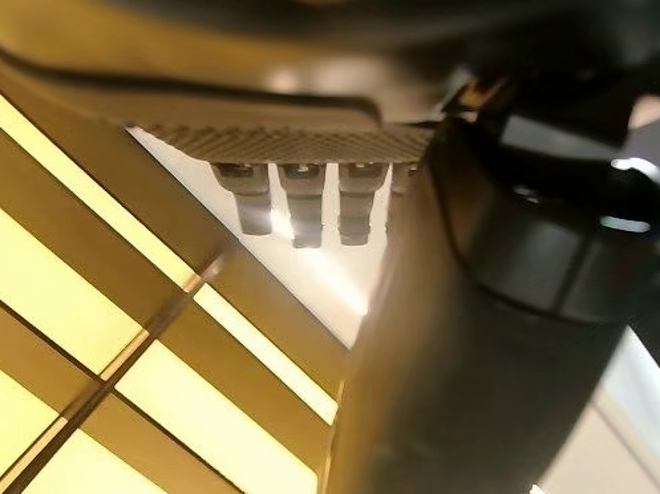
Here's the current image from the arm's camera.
Question: how far away is the surface at (367, 140) from the surface at (456, 364)
(1) 0.041 m
(2) 0.274 m
(3) 0.145 m
(4) 0.077 m
Answer: (1) 0.041 m

Question: Check whether the surface at (385, 395) lies at a greater depth than the surface at (488, 43).
(1) Yes
(2) No
Answer: (1) Yes

Question: Is distance camera to the surface at (456, 364) smaller than 0.13 m?
(1) No
(2) Yes
Answer: (2) Yes

Question: Need depth of the surface at (506, 323) from the camera.
(1) 0.099 m
(2) 0.056 m
Answer: (2) 0.056 m

Question: Give the depth of the surface at (588, 359) relative to the camera.
(1) 0.058 m
(2) 0.030 m
(3) 0.016 m
Answer: (1) 0.058 m

Question: How much distance separates the camera from the surface at (237, 116)?
(1) 0.134 m
(2) 0.092 m
(3) 0.063 m
(4) 0.197 m
Answer: (3) 0.063 m

Question: Taking 0.2 m as the threshold, is the surface at (367, 140) beyond it from the camera?
(1) No
(2) Yes
Answer: (1) No

